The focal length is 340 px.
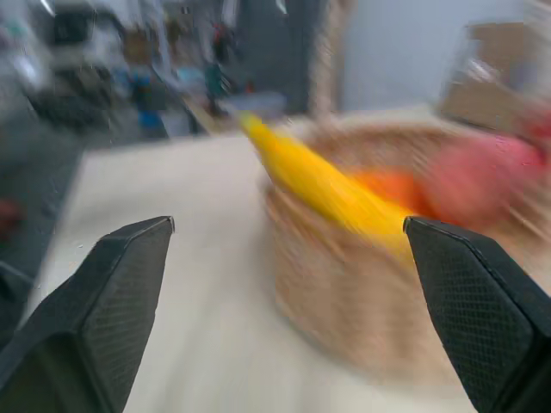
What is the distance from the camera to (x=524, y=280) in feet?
0.210

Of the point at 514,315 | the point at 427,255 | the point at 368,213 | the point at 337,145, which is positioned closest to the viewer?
the point at 514,315

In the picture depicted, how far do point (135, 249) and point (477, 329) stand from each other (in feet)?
0.240

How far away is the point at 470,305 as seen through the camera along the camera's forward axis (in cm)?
7.0

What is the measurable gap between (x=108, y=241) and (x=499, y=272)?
81 mm

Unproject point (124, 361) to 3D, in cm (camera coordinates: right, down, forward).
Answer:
(-2.9, 3.1, 6.7)

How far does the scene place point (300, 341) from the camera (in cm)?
23.5

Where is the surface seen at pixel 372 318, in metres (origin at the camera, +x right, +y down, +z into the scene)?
(0.057, 0.063, 0.187)

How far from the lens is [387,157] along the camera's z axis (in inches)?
12.63

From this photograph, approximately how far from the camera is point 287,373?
21.5 centimetres

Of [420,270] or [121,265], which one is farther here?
[420,270]

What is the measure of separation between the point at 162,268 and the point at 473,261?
0.246 feet

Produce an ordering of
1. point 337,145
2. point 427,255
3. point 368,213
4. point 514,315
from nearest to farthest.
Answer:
point 514,315 < point 427,255 < point 368,213 < point 337,145

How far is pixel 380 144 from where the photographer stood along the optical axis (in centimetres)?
31.8

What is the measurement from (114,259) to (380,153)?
29.5cm

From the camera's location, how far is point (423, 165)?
0.311 meters

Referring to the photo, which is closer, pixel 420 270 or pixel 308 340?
pixel 420 270

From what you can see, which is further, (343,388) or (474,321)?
(343,388)

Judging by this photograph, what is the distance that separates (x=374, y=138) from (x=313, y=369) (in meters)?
0.207

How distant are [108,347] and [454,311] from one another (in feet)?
0.237

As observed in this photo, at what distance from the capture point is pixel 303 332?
9.43 inches

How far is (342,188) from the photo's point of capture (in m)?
0.185

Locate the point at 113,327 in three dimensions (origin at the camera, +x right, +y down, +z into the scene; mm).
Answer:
(-29, 23, 63)
